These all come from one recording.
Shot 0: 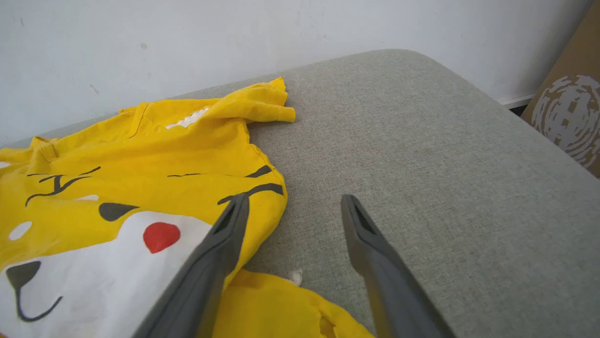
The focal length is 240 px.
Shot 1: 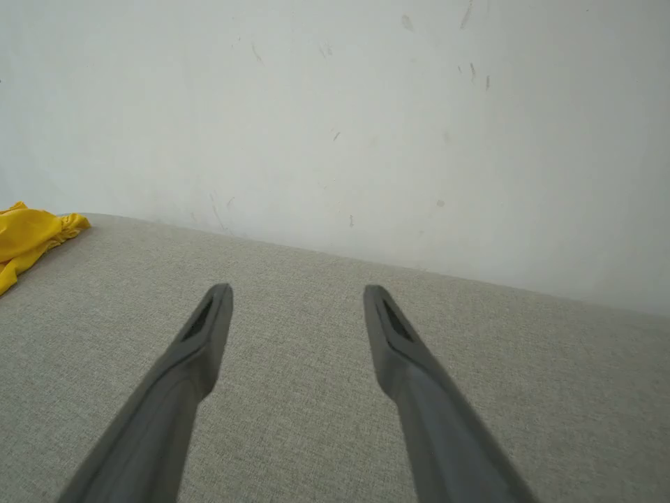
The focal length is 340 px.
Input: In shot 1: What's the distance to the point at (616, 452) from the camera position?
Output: The camera is 0.221 metres from the point at (616, 452).
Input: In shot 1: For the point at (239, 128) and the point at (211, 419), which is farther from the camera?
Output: The point at (239, 128) is deeper.
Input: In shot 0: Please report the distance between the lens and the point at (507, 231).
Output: Looks like 0.160 metres.
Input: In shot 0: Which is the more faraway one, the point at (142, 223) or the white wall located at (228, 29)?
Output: The white wall located at (228, 29), I'd say.
